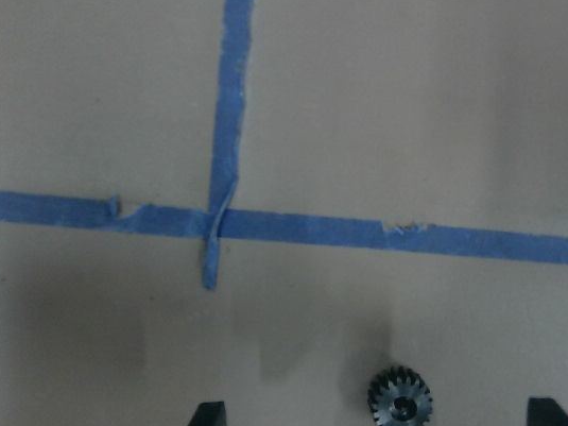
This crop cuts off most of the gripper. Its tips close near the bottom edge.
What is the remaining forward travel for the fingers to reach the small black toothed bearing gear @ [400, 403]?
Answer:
0.5 cm
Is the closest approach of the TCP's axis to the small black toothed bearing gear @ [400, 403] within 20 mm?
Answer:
yes
